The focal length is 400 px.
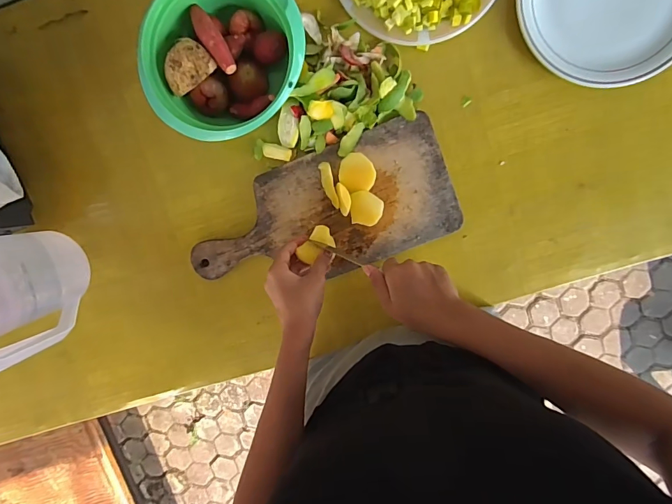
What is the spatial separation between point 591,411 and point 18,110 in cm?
79.8

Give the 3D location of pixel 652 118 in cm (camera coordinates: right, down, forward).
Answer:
(42.1, -17.7, 53.4)

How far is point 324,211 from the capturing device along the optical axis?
1.802ft

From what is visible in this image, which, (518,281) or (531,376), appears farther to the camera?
(518,281)

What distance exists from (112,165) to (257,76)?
0.255m

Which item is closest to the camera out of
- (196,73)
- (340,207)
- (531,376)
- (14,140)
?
(531,376)

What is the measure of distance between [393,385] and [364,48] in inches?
16.33

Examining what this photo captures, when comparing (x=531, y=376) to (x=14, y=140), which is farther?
(x=14, y=140)

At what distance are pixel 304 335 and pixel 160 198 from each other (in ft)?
0.995

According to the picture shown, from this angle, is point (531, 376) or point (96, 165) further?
point (96, 165)

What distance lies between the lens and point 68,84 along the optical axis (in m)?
0.563

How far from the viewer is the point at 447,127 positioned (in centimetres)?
54.6

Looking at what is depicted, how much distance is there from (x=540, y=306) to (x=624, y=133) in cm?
94.5

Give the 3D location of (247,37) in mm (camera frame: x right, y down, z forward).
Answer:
(-110, -268, 501)

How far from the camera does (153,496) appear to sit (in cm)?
153.7

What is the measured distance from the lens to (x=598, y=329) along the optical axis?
4.553 ft

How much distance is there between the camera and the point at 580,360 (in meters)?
0.368

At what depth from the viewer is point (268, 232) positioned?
55.6 centimetres

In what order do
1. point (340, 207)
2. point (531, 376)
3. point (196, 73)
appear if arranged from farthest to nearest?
point (340, 207), point (196, 73), point (531, 376)

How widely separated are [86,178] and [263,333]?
34.4 centimetres

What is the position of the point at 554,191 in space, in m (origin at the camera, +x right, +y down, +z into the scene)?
(0.300, -0.084, 0.551)

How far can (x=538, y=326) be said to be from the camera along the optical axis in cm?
137.0

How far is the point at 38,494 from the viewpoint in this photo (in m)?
0.948
